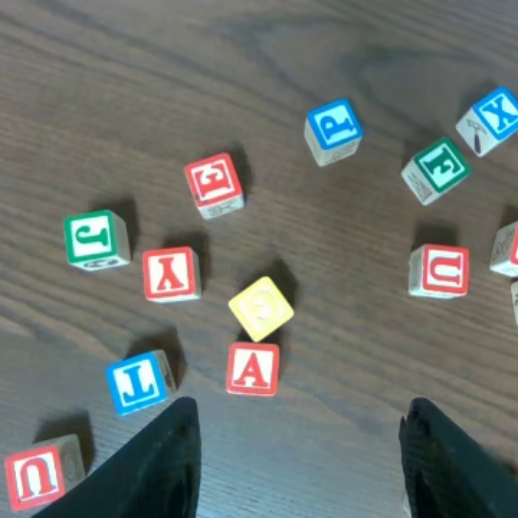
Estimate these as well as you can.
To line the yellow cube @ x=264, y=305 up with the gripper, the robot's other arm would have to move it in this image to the right.
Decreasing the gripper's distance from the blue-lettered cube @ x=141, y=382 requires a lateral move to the left.
